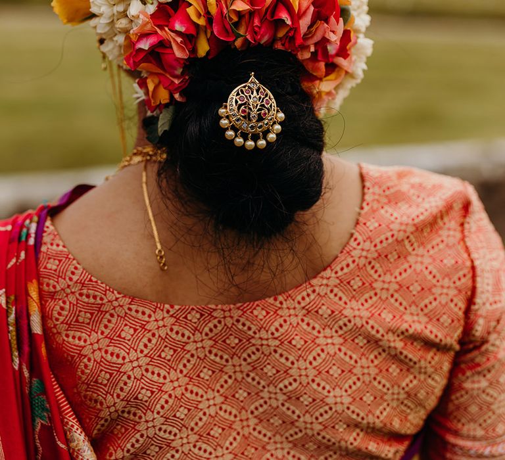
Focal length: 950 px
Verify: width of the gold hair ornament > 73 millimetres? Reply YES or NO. NO
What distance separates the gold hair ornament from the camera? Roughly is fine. roughly 793 millimetres
